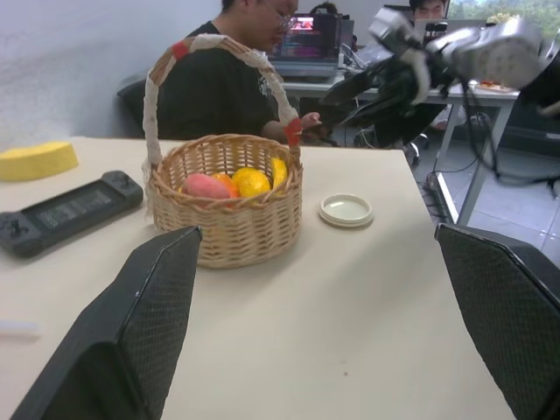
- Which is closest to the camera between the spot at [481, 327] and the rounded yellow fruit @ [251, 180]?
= spot at [481, 327]
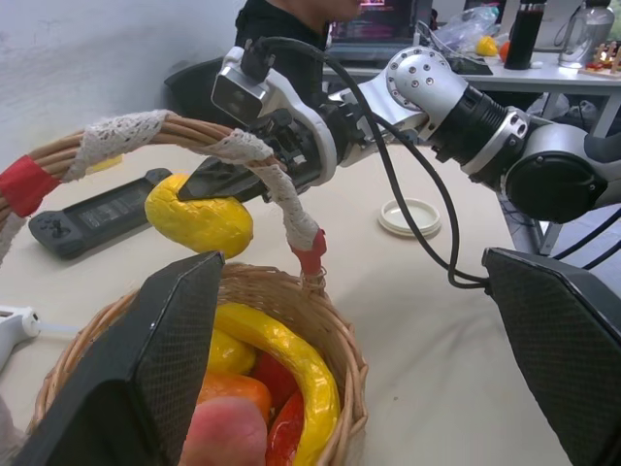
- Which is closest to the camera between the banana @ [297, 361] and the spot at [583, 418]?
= spot at [583, 418]
